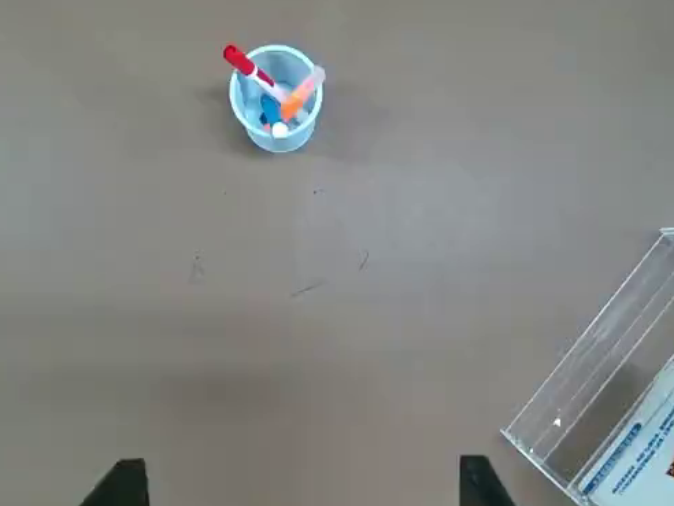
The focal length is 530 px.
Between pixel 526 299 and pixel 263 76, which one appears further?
pixel 526 299

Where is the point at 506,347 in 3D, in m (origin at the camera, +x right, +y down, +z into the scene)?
(0.201, 0.113, 0.626)

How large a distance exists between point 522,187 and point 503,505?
563mm

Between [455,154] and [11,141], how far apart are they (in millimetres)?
509

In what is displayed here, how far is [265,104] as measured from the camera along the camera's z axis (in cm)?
56.2

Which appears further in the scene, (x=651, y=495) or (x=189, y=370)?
(x=189, y=370)

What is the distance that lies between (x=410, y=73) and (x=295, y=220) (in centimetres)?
21.5

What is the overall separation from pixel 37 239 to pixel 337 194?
0.35 m

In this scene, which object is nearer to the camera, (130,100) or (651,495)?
(651,495)

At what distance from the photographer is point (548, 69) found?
24.60 inches

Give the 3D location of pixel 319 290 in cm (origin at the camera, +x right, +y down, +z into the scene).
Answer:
(-2.0, 4.3, 61.8)

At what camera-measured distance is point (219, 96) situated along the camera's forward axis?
2.011 feet

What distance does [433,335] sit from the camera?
24.54 inches

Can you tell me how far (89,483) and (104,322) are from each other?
192 millimetres

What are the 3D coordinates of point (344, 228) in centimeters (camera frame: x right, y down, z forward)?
(0.9, -2.8, 61.9)

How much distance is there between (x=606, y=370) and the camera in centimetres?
62.9

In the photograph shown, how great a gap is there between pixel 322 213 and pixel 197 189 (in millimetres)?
146

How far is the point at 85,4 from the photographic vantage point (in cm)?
60.7

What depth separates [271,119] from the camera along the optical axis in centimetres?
56.2

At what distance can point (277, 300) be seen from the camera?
61.7cm

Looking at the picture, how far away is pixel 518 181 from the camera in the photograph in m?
0.62
